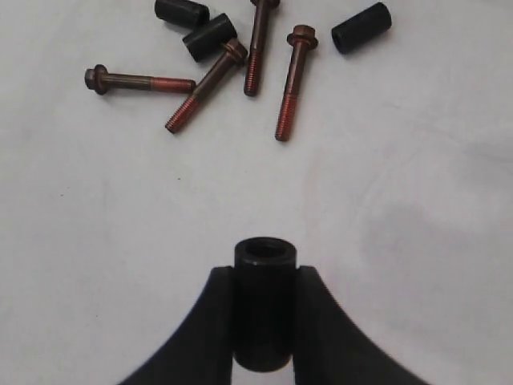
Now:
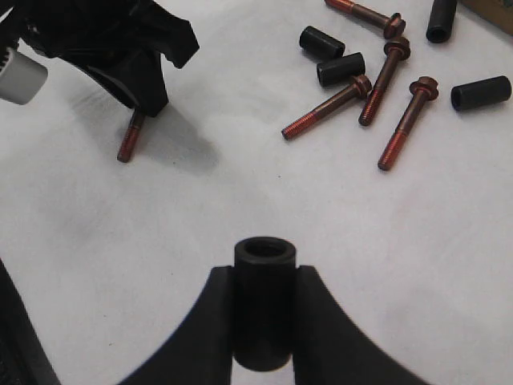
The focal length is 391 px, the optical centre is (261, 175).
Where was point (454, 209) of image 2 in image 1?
[359, 163]
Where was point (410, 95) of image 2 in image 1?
[291, 48]
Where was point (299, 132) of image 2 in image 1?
[185, 121]
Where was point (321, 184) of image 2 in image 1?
[222, 173]
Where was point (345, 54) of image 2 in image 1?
[211, 17]
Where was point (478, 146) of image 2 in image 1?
[371, 87]
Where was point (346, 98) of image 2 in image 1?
[224, 68]
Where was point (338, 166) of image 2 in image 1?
[236, 149]
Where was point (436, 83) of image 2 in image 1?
[313, 30]
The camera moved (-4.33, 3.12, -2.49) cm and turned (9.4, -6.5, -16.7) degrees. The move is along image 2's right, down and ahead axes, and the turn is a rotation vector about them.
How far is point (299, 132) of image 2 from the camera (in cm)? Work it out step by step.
Same point in image 1: (185, 121)
Lens distortion: small
Corrected for the turn = (185, 121) rotated by (-9.4, 6.5, 16.7) degrees = (239, 172)
Shift in x = 239 - 299 = -60 px
Pixels from centre = 239 - 261 = -22 px
Depth = (focal length * move right - pixels from centre * move ahead) / shift = (391 * (-4.33) - (-22) * (-2.49)) / (-60) = (-1693.03 - 54.78) / (-60) = -1747.81 / (-60) = 29.1 cm
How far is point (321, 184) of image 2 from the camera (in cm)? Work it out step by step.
Same point in image 1: (222, 173)
Lens distortion: small
Corrected for the turn = (222, 173) rotated by (-9.4, 6.5, 16.7) degrees = (259, 232)
Shift in x = 259 - 321 = -62 px
Pixels from centre = 259 - 261 = -2 px
Depth = (focal length * move right - pixels from centre * move ahead) / shift = (391 * (-4.33) - (-2) * (-2.49)) / (-62) = (-1693.03 - 4.98) / (-62) = -1698.01 / (-62) = 27.4 cm
